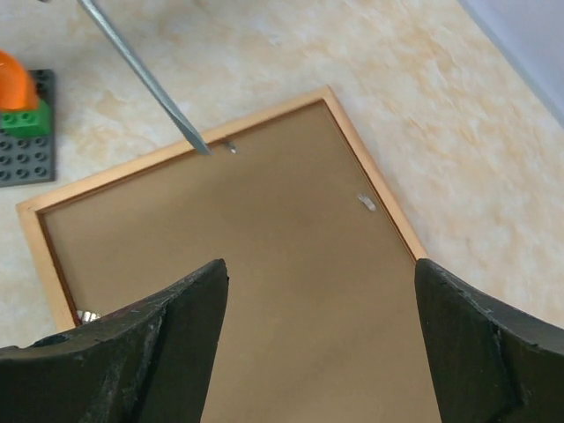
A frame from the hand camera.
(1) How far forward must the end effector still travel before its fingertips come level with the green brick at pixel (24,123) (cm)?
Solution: Around 22.1 cm forward.
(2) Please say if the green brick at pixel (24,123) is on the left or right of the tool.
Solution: Confirmed: left.
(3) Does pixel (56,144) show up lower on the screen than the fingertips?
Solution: No.
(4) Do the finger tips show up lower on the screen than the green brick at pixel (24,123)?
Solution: Yes.
